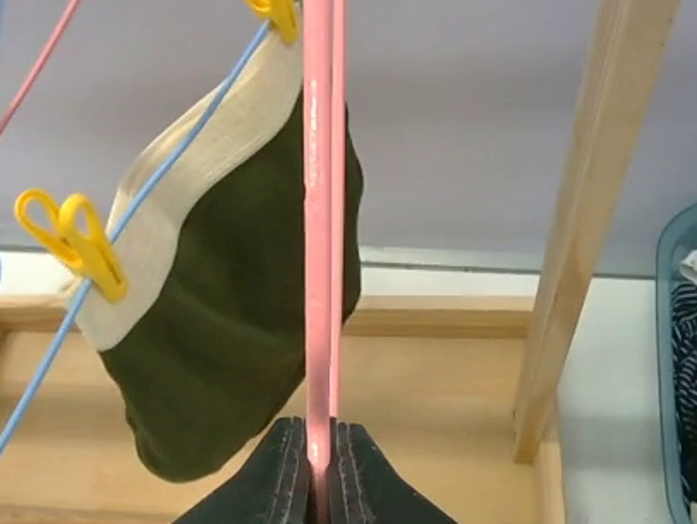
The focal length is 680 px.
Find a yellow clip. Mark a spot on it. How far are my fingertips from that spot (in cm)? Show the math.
Where the fingertips would meet: at (307, 425), depth ~ 14.9 cm
Yellow clip: at (78, 243), depth ~ 26.5 cm
Forward = object depth - fingertip depth = 26.5 - 14.9 = 11.6 cm
Right of the fingertips ~ -9.3 cm
Down from the fingertips ~ -5.7 cm
Distance = sqrt(forward**2 + right**2 + down**2) = sqrt(11.6**2 + (-9.3)**2 + (-5.7)**2) = 15.9 cm
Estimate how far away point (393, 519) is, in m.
0.09
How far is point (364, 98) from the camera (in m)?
0.57
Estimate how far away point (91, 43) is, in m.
0.56
